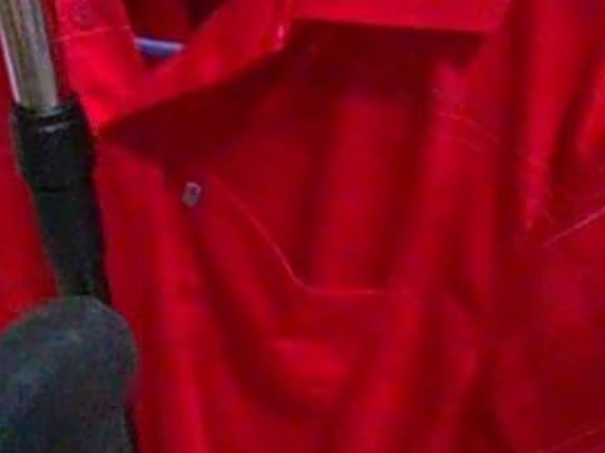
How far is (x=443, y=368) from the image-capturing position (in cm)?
37.4

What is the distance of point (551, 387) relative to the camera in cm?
34.5

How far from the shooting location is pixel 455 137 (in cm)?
31.0

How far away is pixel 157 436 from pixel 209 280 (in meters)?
0.121

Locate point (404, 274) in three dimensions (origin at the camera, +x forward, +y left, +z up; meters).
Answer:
(0.353, -0.046, -0.022)

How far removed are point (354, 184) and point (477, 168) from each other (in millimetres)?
52

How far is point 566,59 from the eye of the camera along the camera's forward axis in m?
0.284

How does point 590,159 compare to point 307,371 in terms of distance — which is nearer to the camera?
point 590,159

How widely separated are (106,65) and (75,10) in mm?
25

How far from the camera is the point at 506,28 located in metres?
0.287

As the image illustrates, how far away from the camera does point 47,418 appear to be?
0.076 meters

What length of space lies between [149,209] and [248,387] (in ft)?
0.377

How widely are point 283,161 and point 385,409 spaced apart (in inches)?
5.64

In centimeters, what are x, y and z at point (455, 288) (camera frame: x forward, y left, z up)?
(34.8, -6.7, -2.7)

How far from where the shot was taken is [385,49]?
11.92 inches

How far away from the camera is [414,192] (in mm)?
329

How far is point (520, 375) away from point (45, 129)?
225 mm

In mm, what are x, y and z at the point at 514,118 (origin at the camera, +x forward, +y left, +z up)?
(300, -79, 40)

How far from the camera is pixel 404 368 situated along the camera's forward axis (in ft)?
1.258

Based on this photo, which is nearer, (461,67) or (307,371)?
(461,67)
